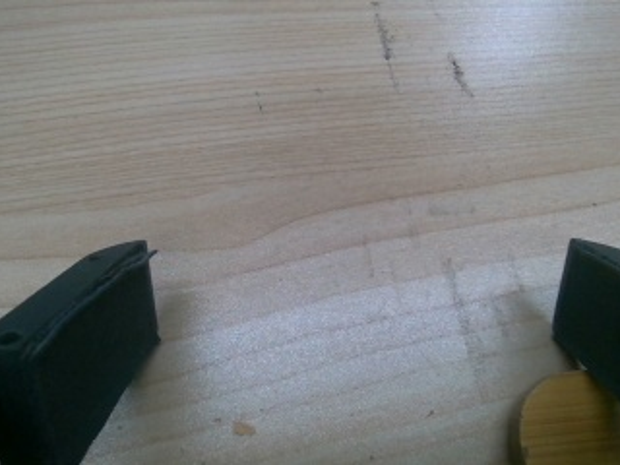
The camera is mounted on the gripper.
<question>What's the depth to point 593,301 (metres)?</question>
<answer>approximately 0.077 m</answer>
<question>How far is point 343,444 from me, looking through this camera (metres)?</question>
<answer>approximately 0.086 m</answer>
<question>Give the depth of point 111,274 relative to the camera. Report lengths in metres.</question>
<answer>approximately 0.072 m</answer>
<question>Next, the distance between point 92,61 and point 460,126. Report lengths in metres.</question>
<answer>approximately 0.120 m</answer>
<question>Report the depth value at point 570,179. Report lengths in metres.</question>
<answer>approximately 0.116 m</answer>
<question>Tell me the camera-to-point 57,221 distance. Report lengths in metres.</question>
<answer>approximately 0.111 m</answer>
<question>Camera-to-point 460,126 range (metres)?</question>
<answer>approximately 0.124 m</answer>
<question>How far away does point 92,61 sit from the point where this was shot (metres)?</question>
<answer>approximately 0.138 m</answer>
